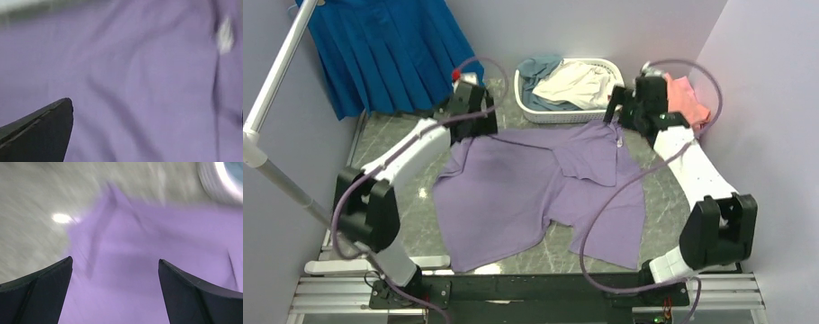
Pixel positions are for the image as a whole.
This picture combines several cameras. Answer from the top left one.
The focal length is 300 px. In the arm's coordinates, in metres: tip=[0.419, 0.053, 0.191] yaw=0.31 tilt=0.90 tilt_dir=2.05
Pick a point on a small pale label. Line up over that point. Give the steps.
Small pale label: at (223, 36)
Spot straight below the gripper: (198, 87)
Error right in the picture ≈ 0.028 m
Error up in the picture ≈ 0.054 m
Picture right, in the arm's axes = (cos(yaw), sin(yaw)) = (cos(0.31), sin(0.31)) = (0.952, 0.305)
Picture up, in the arm's axes = (-sin(yaw), cos(yaw)) = (-0.305, 0.952)
Move = error right * picture right + error up * picture up = 0.028 * (0.952, 0.305) + 0.054 * (-0.305, 0.952) = (0.010, 0.060) m
Target = tip + move = (0.419, 0.053) + (0.010, 0.060) = (0.429, 0.113) m
Length of the move = sqrt(0.010^2 + 0.060^2) = 0.061 m
Already lined up (within 0.02 m)? 0.061 >= 0.02, so no
